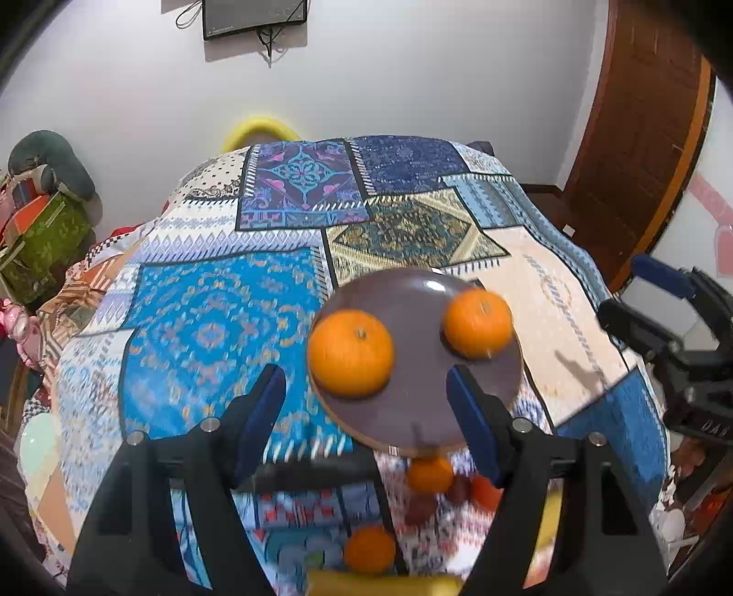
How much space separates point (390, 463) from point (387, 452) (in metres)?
0.024

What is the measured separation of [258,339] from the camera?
0.813ft

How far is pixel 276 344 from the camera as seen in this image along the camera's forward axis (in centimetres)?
24.6

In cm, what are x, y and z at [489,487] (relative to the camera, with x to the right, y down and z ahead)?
(8.4, 13.3, 14.9)

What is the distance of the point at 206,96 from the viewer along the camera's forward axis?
78.9cm

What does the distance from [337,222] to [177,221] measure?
9.63 inches

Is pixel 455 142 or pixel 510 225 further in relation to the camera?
pixel 455 142

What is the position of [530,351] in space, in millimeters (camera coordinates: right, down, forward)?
(171, 59, 259)

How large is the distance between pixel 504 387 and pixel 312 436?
0.541 ft

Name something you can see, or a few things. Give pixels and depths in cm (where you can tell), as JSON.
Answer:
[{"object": "banana", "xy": [385, 585]}, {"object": "brown plate", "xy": [403, 412], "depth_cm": 21.3}, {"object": "patchwork cloth", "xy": [205, 331], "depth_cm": 24.9}]

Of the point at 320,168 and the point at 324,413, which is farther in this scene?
the point at 320,168

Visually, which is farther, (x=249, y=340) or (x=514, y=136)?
(x=514, y=136)

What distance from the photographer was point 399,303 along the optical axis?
28.2 cm

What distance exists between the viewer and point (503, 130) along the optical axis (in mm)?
1319

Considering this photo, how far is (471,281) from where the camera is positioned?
32.1 centimetres

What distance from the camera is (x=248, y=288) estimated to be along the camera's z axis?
0.304m

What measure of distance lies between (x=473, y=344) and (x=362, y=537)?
17.5 centimetres

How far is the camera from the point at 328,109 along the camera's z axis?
102.7 cm
